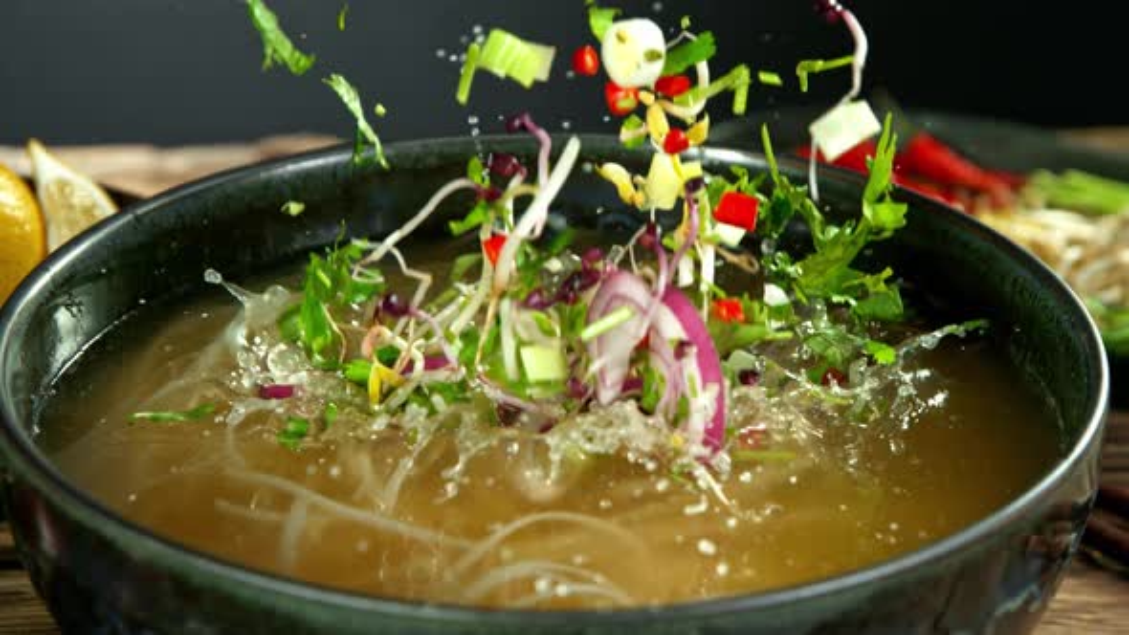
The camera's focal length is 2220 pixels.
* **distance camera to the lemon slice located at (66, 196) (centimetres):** 57
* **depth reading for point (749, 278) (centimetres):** 48
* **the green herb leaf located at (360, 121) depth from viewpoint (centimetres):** 41
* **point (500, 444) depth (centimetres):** 39
